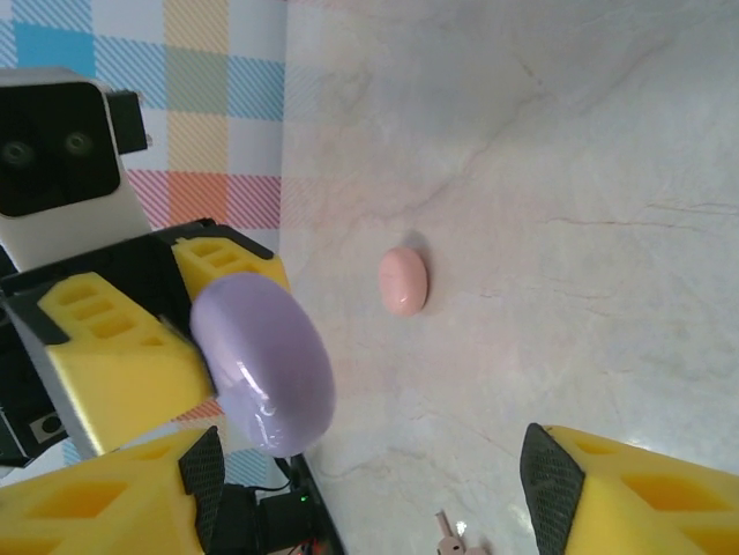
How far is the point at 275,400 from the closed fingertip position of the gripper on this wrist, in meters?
0.024

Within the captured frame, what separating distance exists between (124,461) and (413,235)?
26.9 centimetres

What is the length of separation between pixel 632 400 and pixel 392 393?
0.215 m

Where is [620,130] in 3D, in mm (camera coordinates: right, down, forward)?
(99, -57, 173)

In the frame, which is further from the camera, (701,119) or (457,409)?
(457,409)

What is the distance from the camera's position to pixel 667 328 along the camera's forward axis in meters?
0.159

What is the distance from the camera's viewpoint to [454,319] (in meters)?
0.282

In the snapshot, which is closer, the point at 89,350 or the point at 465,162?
the point at 89,350

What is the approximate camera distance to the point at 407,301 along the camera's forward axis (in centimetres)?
30.6

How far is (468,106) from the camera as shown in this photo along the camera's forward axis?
10.25 inches

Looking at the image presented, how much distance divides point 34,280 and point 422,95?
24.9 centimetres

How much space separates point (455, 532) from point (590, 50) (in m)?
0.277

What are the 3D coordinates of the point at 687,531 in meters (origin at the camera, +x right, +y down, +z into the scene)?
(0.040, 0.031, 0.055)

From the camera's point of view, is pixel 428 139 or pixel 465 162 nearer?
pixel 465 162

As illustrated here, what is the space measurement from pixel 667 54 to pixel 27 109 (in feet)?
0.702

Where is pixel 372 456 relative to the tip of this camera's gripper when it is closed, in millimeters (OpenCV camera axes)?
(6, 123, 313)

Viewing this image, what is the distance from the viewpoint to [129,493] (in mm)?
65

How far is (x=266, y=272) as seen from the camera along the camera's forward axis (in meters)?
0.155

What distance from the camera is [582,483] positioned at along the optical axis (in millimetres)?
68

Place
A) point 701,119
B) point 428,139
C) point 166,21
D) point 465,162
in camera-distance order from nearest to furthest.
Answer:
point 701,119 < point 465,162 < point 428,139 < point 166,21

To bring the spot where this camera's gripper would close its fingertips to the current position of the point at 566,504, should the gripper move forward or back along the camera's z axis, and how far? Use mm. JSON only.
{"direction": "back", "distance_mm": 20}

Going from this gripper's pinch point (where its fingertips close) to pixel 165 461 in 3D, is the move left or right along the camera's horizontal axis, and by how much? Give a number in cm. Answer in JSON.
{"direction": "left", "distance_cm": 3.4}

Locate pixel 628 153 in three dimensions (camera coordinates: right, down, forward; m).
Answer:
(0.100, -0.048, 0.170)

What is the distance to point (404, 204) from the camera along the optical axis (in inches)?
13.16

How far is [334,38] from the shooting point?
0.462 meters

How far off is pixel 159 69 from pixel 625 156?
66.6 cm

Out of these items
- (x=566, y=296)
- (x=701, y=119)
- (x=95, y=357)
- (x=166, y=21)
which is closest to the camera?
(x=95, y=357)
